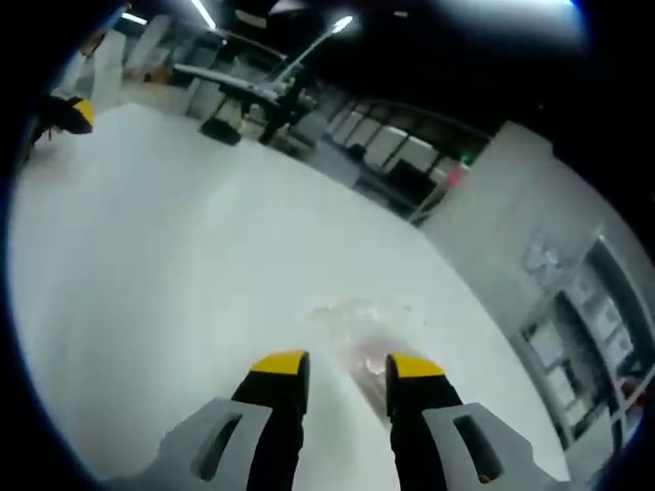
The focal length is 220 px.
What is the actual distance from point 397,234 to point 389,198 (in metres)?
1.840

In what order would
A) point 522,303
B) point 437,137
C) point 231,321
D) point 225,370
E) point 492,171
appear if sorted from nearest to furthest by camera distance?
point 225,370 < point 231,321 < point 522,303 < point 492,171 < point 437,137

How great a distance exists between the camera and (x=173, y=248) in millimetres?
129

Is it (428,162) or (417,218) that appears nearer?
(417,218)

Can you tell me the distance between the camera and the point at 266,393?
0.063 metres

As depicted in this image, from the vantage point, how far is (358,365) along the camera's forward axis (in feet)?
0.529

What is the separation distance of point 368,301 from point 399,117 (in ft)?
15.201

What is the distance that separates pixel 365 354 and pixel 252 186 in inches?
10.27

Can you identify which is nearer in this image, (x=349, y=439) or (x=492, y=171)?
(x=349, y=439)

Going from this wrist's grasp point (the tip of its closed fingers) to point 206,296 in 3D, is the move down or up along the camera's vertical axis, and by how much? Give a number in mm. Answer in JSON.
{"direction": "up", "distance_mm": 28}

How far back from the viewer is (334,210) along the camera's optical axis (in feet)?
1.360

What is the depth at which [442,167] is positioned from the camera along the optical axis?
3158 millimetres

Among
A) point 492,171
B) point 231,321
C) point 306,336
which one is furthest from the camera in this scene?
point 492,171

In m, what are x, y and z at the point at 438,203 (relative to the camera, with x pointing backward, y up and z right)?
(-2.593, 0.685, 1.273)

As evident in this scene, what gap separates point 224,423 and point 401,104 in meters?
4.813

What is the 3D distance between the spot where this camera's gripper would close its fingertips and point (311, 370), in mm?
41

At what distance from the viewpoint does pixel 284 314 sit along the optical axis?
0.519 feet

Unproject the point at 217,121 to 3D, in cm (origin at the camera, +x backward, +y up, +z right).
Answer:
(-33.0, 27.8, -25.7)

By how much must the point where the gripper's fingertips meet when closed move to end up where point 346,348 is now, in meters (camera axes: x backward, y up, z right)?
(-0.041, -0.022, -0.007)

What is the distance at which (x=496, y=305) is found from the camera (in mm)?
2006

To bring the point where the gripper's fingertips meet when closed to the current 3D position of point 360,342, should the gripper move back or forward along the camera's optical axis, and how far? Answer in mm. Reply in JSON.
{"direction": "forward", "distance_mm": 57}

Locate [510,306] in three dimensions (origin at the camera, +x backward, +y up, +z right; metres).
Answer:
(-1.886, -0.590, 1.935)

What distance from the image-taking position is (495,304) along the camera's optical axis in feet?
6.614

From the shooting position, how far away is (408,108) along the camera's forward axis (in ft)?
11.368

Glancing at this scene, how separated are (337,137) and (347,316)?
5300mm

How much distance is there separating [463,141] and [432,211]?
5.324 feet
